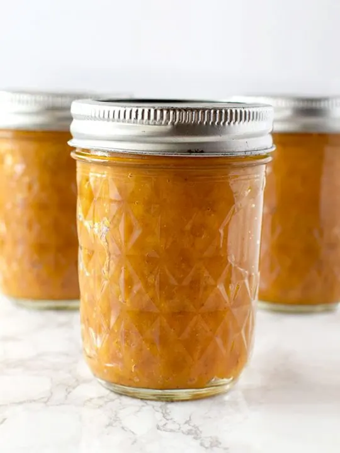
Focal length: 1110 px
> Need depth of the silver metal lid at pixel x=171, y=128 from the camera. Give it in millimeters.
373
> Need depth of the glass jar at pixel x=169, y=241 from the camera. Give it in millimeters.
382
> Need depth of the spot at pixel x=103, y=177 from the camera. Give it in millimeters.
392
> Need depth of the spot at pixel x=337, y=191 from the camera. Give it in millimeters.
490
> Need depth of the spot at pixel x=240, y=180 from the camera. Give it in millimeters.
391
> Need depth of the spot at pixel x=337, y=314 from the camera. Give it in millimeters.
507
